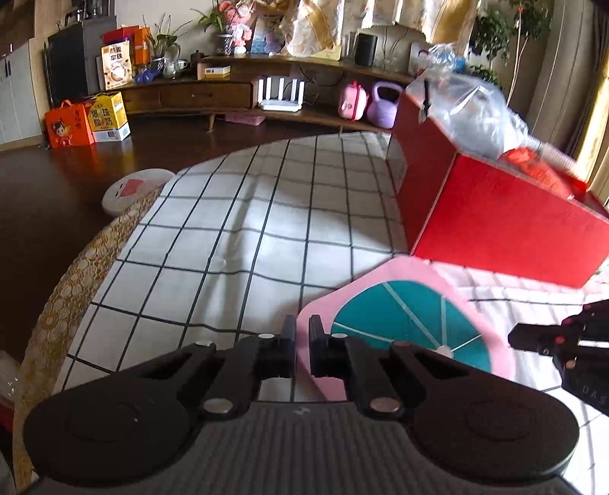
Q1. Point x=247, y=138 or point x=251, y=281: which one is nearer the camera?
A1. point x=251, y=281

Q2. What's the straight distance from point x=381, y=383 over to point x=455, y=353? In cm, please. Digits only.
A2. 14.6

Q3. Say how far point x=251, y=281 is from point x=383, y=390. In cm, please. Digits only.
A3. 15.2

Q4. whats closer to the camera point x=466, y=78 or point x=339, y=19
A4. point x=466, y=78

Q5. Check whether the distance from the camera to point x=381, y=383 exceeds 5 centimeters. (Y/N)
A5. Y.

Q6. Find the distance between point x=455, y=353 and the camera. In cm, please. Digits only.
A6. 17.5

